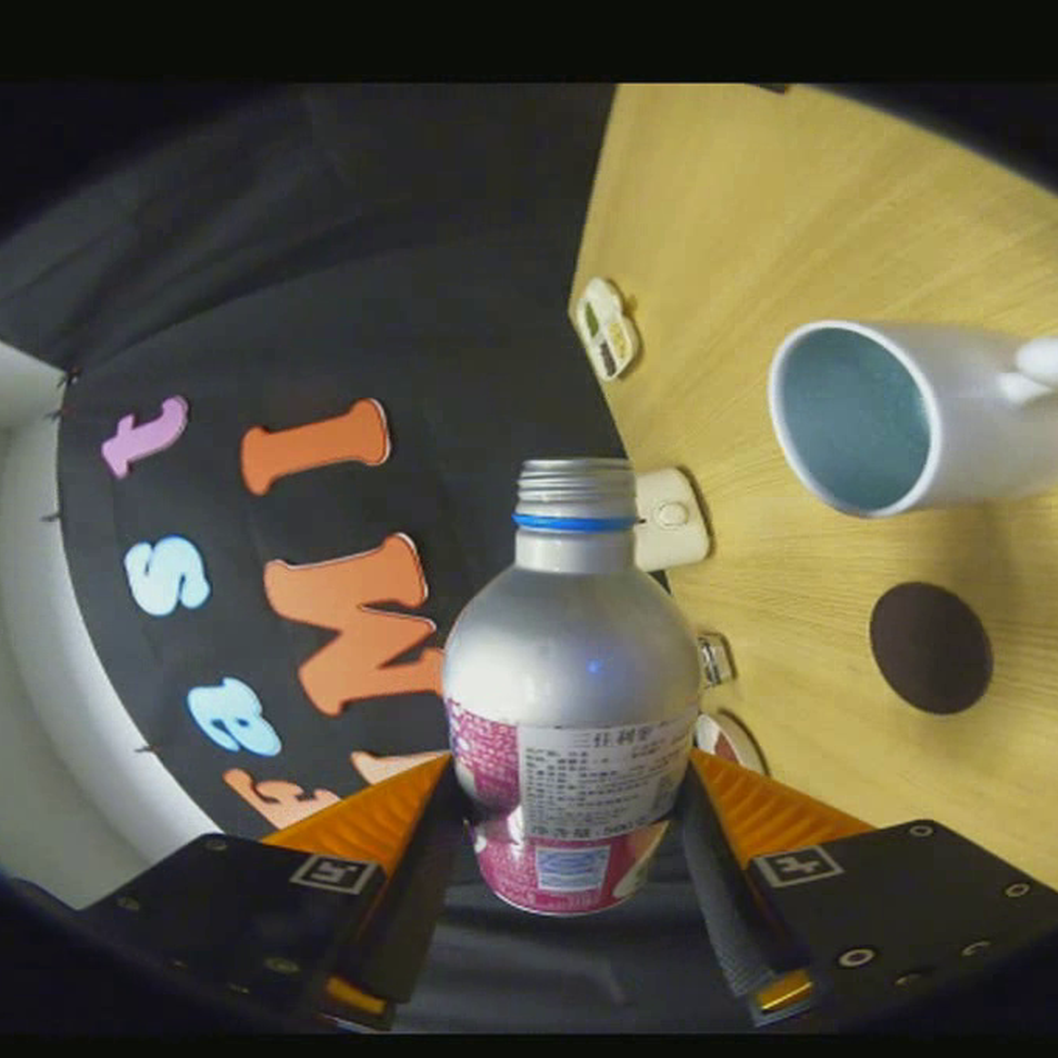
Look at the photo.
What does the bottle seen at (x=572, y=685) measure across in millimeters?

59mm

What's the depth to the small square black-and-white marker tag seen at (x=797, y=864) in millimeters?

70mm

